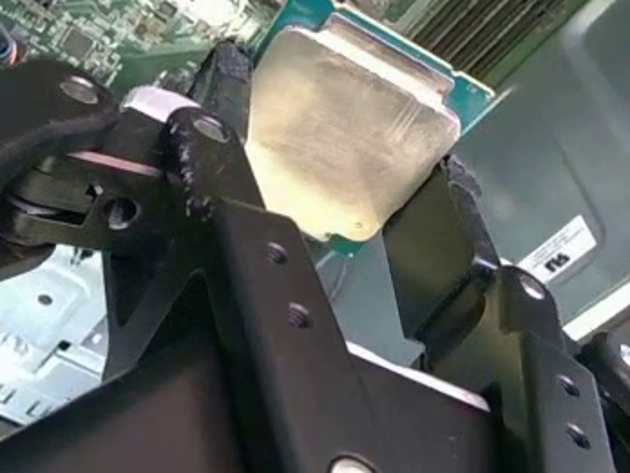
Is point 257,461 nearer the camera than point 464,100, or is it the reverse? -> point 257,461
Identify the one closer to the camera: point 55,93 or point 525,274. -> point 55,93
Kindly provide the distance between point 553,372 and point 538,294. Report lengths in cm. -> 3
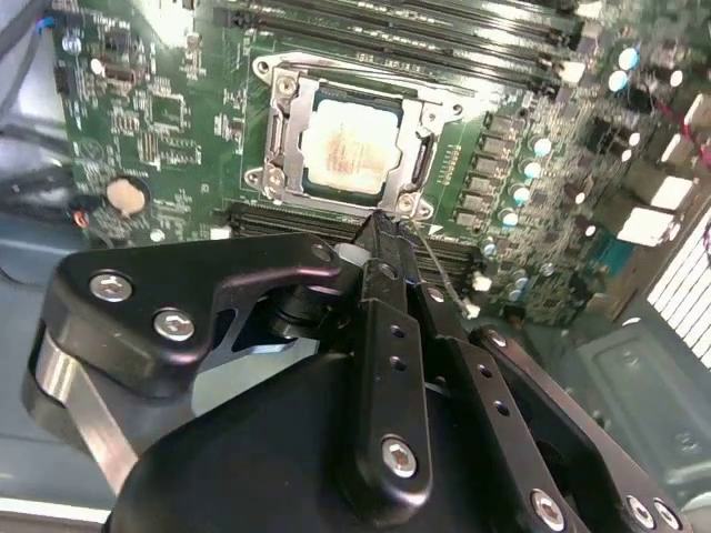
Is point 494,245 nearer the camera than point 694,364, or is it the reverse? -> point 694,364
Kindly provide the distance between point 640,401 and point 398,74. Report lengths in cm. -> 18
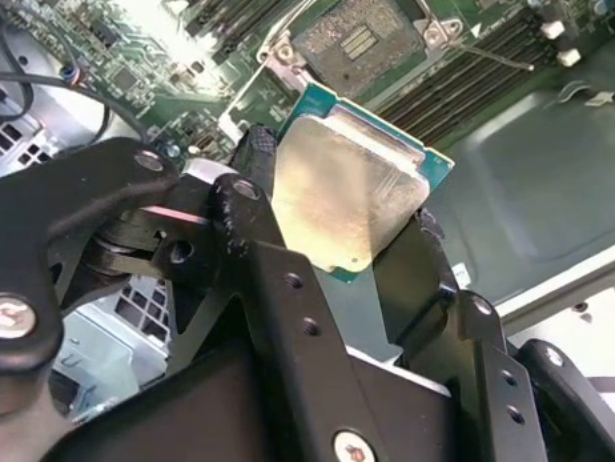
Is point 425,350 nearer the camera than point 133,67, or is it the reverse? -> point 425,350
Kindly provide the distance between point 425,350 and point 590,333. Report lengths in cm. -> 34
